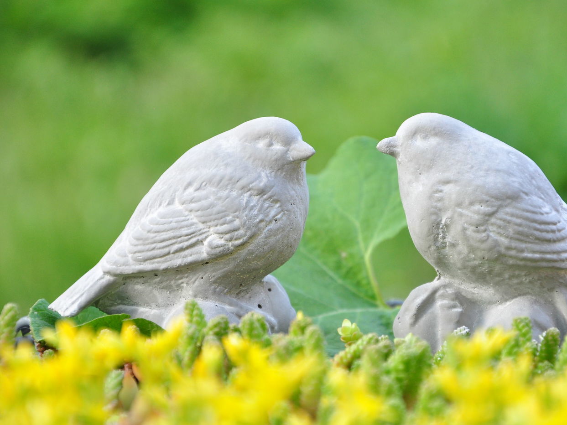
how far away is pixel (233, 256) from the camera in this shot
34.8 centimeters
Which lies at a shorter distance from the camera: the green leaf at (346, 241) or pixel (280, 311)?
Pixel (280, 311)
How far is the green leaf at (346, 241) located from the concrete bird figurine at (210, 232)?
9.5 centimeters
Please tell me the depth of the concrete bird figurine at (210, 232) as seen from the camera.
34.4 centimeters
